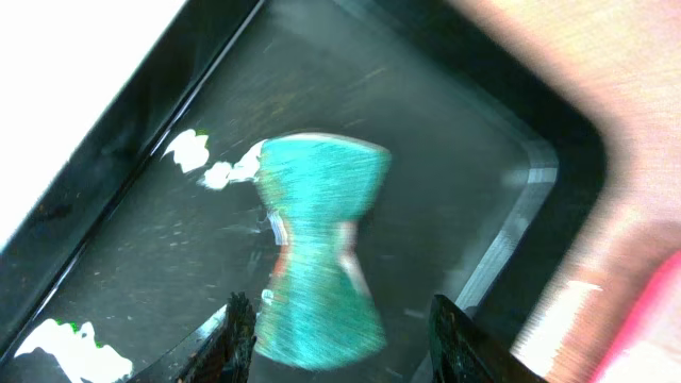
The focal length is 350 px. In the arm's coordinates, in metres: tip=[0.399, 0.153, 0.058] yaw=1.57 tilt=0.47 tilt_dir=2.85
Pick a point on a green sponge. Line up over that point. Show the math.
Green sponge: pixel (322, 169)
Spot straight below the gripper: (317, 262)
Offset right in the image ≈ -0.001 m
Offset up in the image ≈ 0.042 m
Image right, in the arm's axes = (cos(yaw), sin(yaw)) = (cos(1.57), sin(1.57)) = (0.001, 1.000)
Image up, in the arm's axes = (-sin(yaw), cos(yaw)) = (-1.000, 0.001)
Move = offset right * image right + offset up * image up = -0.001 * (0.001, 1.000) + 0.042 * (-1.000, 0.001) = (-0.042, -0.001) m
Target = tip + move = (0.399, 0.153) + (-0.042, -0.001) = (0.357, 0.152) m
Distance to move = sqrt((-0.042)^2 + (-0.001)^2) = 0.042 m
Lined up already (within 0.02 m)? 0.042 >= 0.02, so no
